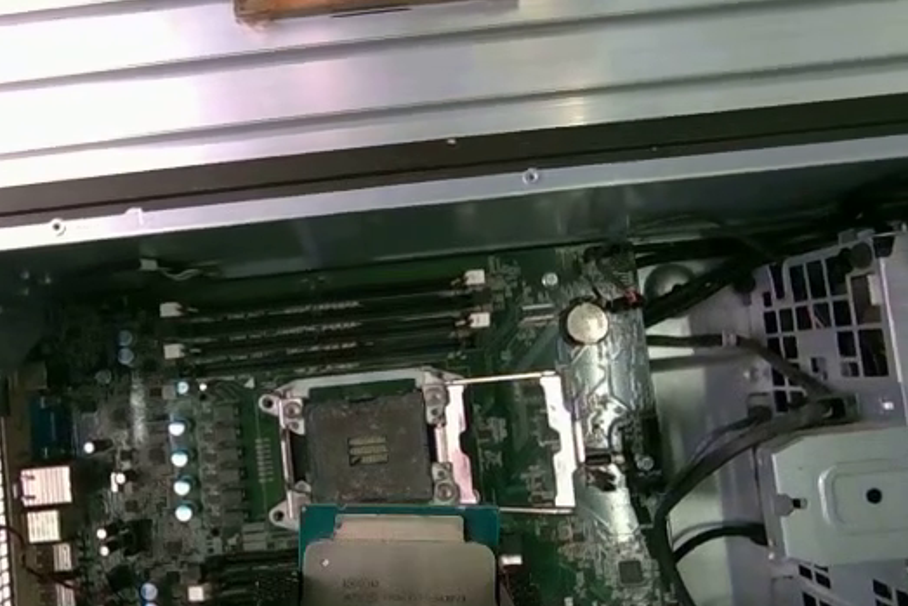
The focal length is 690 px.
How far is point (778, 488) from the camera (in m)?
0.256
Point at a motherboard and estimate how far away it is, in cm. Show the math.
Location: (205, 405)
Edge pixels: (22, 476), (658, 454)
Apparent span = √((658 − 22)² + (476 − 454)²) = 636 px
Real span ≈ 30.1 cm
Depth = focal length × real span ÷ apparent span = 690 × 30.1 ÷ 636 = 32.7 cm
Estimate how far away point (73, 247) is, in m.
0.207
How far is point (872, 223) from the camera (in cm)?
28.0
